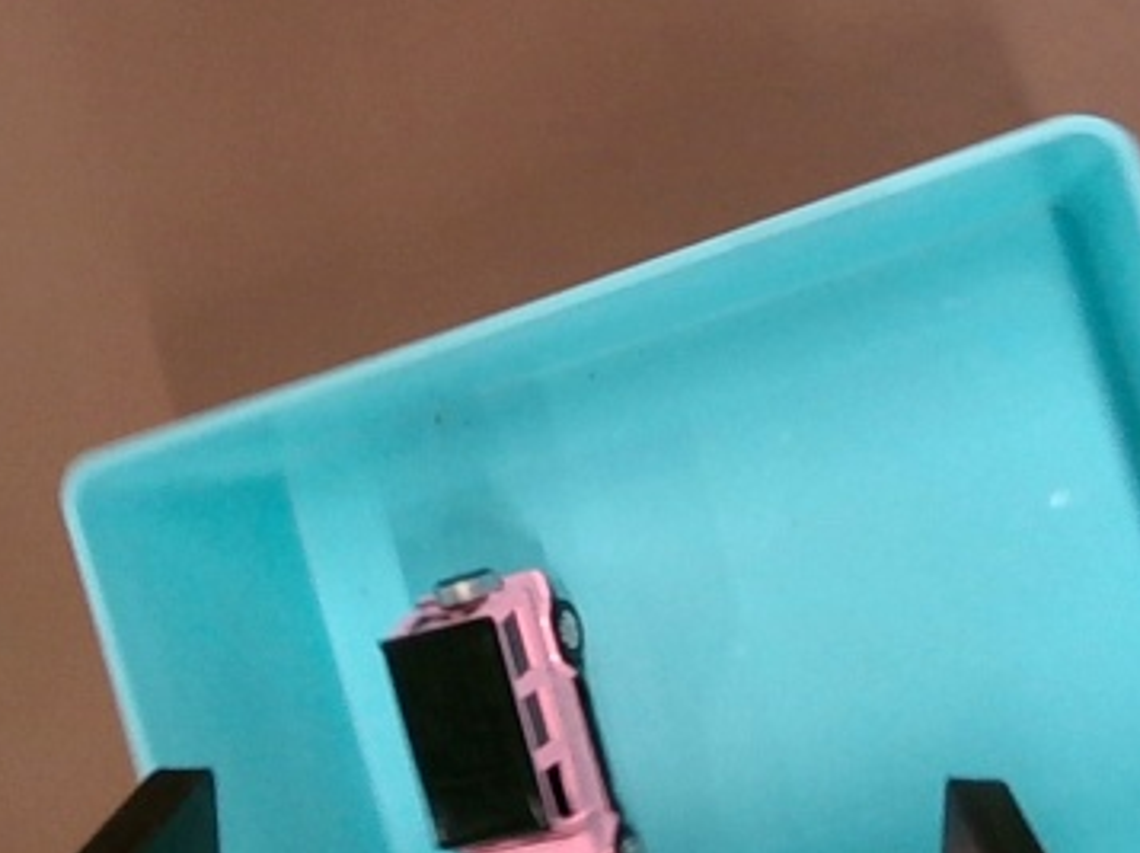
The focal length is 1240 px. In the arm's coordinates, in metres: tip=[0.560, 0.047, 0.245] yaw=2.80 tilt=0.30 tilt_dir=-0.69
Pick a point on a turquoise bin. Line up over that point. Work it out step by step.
Turquoise bin: at (873, 474)
Going straight down, the gripper lands at: (844, 521)
Error right in the image ≈ 0.009 m
Error up in the image ≈ 0.016 m
Image right, in the arm's axes = (cos(yaw), sin(yaw)) = (cos(2.80), sin(2.80)) = (-0.942, 0.335)
Image up, in the arm's axes = (-sin(yaw), cos(yaw)) = (-0.335, -0.942)
Move = error right × image right + error up × image up = 0.009 × (-0.942, 0.335) + 0.016 × (-0.335, -0.942) = (-0.014, -0.012) m
Target = tip + move = (0.560, 0.047) + (-0.014, -0.012) = (0.546, 0.035) m
Length of the move = √((-0.014)² + (-0.012)²) = 0.018 m
Lined up to begin with (within 0.02 m)? 0.018 < 0.02, so yes
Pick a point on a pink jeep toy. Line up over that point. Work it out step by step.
Pink jeep toy: at (483, 659)
Going straight down, the gripper lands at: (844, 521)
Error right in the image ≈ -0.106 m
Error up in the image ≈ -0.038 m
Image right, in the arm's axes = (cos(yaw), sin(yaw)) = (cos(2.80), sin(2.80)) = (-0.942, 0.335)
Image up, in the arm's axes = (-sin(yaw), cos(yaw)) = (-0.335, -0.942)
Move = error right × image right + error up × image up = -0.106 × (-0.942, 0.335) + (-0.038) × (-0.335, -0.942) = (0.113, 0.000) m
Target = tip + move = (0.560, 0.047) + (0.113, 0.000) = (0.673, 0.047) m
Length of the move = √(0.113² + 0.000²) = 0.113 m
Lined up to begin with (within 0.02 m)? 0.113 ≥ 0.02, so no
